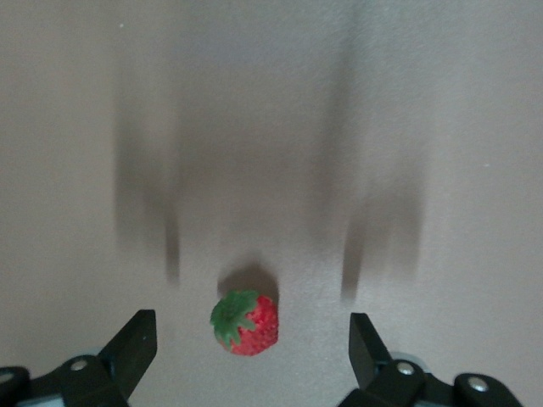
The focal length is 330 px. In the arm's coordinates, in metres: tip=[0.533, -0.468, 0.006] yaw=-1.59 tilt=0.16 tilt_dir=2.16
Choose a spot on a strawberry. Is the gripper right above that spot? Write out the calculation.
Strawberry: at (244, 322)
Spot straight below the gripper: (253, 331)
Error right in the image ≈ -0.001 m
Error up in the image ≈ 0.012 m
Image right, in the arm's axes = (cos(yaw), sin(yaw)) = (cos(-1.59), sin(-1.59)) = (-0.019, -1.000)
Image up, in the arm's axes = (-sin(yaw), cos(yaw)) = (1.000, -0.019)
Move = error right · image right + error up · image up = -0.001 · (-0.019, -1.000) + 0.012 · (1.000, -0.019) = (0.012, 0.001) m
Goal = tip + move = (0.533, -0.468) + (0.012, 0.001) = (0.545, -0.467) m
Length of the move = √(0.012² + 0.001²) = 0.012 m
Lined up (within 0.02 m)? 0.012 < 0.02, so yes
